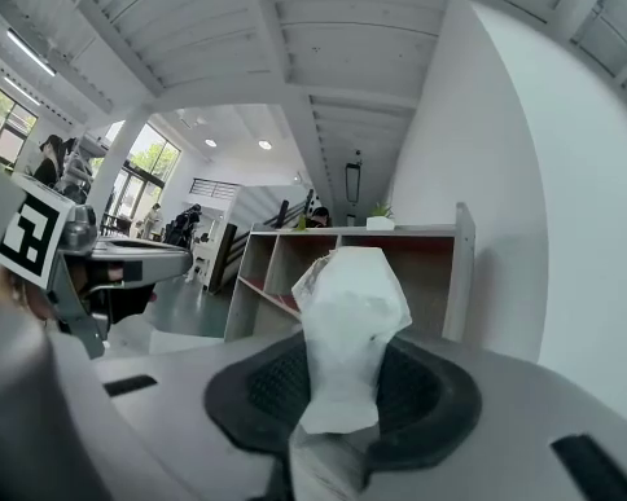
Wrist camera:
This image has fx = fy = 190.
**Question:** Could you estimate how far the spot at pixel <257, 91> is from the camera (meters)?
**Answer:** Its depth is about 1.574 meters.

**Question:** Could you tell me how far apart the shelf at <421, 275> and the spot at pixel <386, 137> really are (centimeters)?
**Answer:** ~218.1 centimeters

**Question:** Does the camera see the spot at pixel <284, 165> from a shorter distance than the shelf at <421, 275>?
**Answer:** No

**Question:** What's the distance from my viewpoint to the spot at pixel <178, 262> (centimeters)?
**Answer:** Around 19.5 centimeters.

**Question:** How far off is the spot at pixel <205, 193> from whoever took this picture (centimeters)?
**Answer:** It's roughly 616.1 centimeters from the lens.

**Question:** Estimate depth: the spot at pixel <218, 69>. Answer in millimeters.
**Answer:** Approximately 1490 millimeters.

